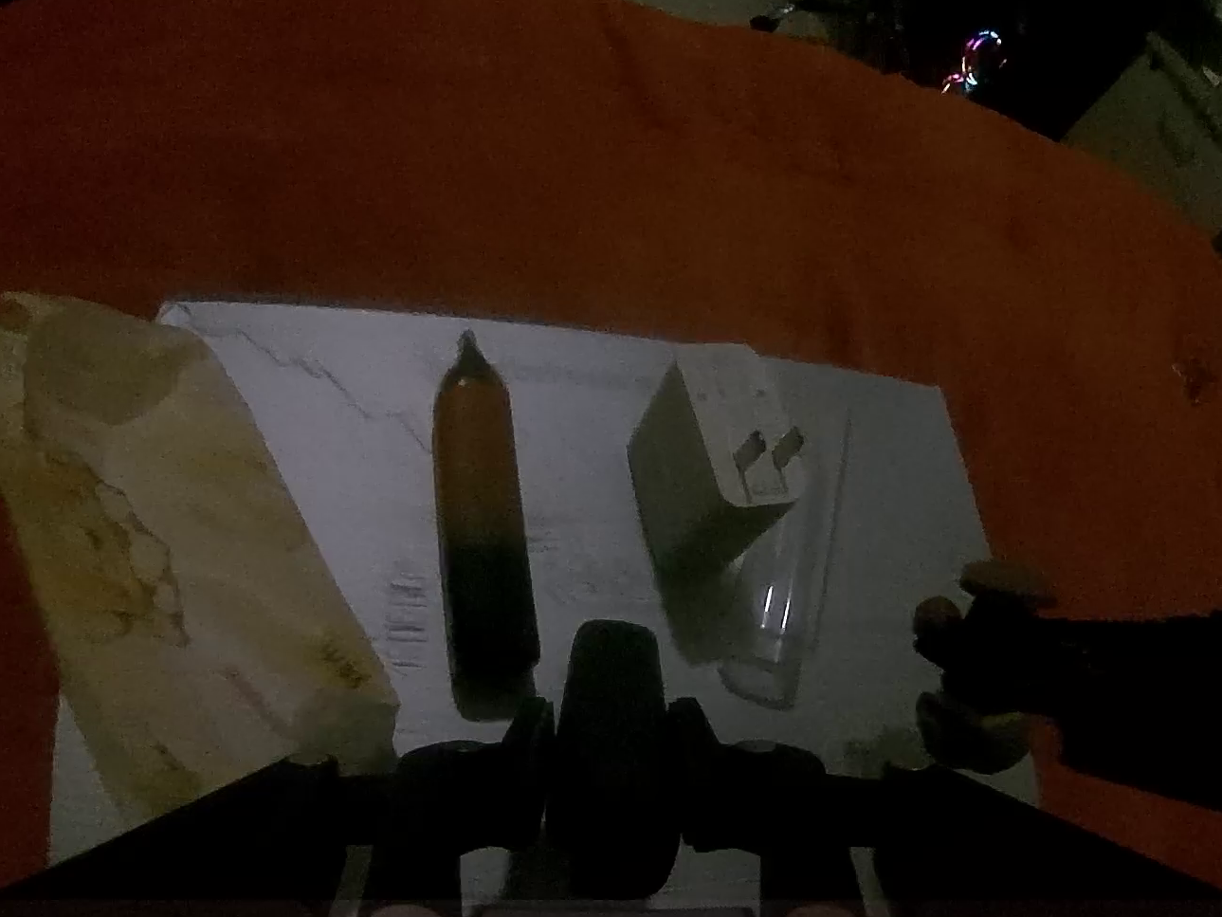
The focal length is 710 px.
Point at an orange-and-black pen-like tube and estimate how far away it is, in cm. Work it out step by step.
Pixel: (485, 564)
Edges: (438, 516), (521, 506)
Size in pixels = sqrt((521 - 438)**2 + (516 - 506)**2) = 84 px
True size ~ 2.5 cm
Depth = focal length * true size / size in pixels = 710 * 2.5 / 84 = 21.1 cm
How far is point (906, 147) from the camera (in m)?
0.440
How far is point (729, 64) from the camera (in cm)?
43.3
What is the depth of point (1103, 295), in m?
0.435
